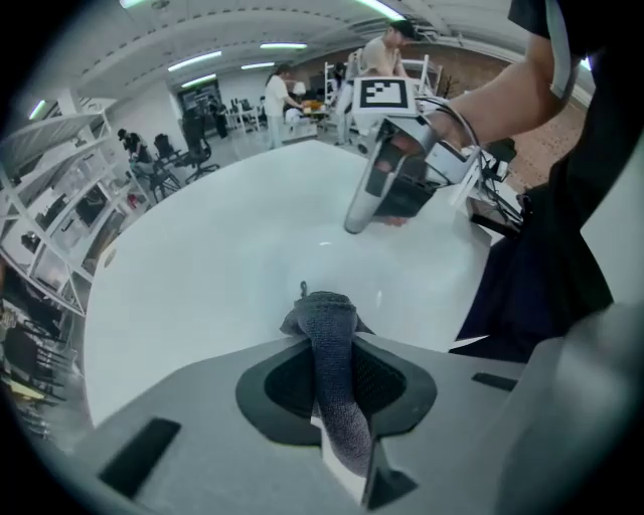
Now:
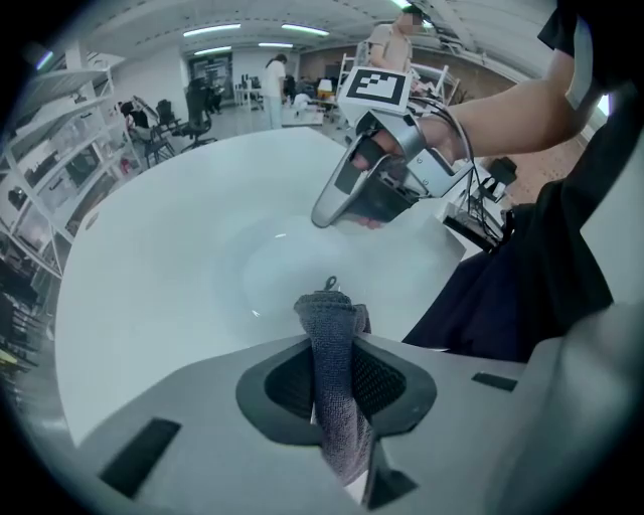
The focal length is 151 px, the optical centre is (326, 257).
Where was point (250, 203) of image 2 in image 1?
[280, 223]
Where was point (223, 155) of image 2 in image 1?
[238, 178]
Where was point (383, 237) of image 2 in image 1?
[418, 239]
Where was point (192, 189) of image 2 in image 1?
[215, 216]
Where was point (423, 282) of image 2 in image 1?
[462, 276]
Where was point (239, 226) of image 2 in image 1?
[277, 248]
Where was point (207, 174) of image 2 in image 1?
[227, 199]
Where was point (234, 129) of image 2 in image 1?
[232, 153]
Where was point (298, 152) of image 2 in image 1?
[311, 166]
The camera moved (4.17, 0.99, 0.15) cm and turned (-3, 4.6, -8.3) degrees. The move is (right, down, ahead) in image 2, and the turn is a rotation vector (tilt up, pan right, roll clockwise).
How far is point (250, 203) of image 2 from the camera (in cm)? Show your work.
In image 1: (280, 223)
Lens distortion: too large to triangulate
Estimated depth ≈ 22.4 cm
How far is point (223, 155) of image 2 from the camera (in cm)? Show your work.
In image 1: (238, 178)
Lens distortion: too large to triangulate
Estimated depth ≈ 29.5 cm
